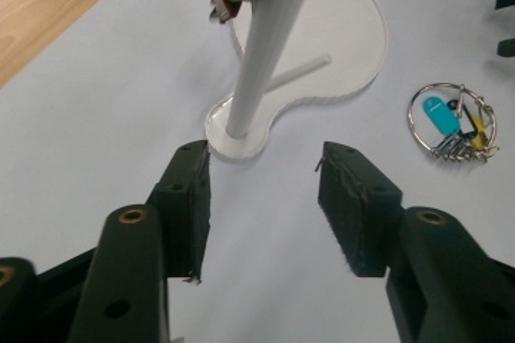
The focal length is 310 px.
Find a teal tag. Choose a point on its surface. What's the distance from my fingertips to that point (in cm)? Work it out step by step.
Where the fingertips would meet: at (273, 177), depth: about 11.2 cm
Teal tag: at (441, 115), depth: about 33.0 cm
Ahead = object depth - fingertip depth = 33.0 - 11.2 = 21.8 cm
Right of the fingertips: about 19.9 cm
Down from the fingertips: about -6.3 cm
Total distance = sqrt(ahead^2 + right^2 + down^2) = sqrt(21.8^2 + 19.9^2 + (-6.3)^2) = 30.2 cm
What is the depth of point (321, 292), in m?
0.273
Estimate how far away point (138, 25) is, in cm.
30.1
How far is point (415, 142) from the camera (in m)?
0.322
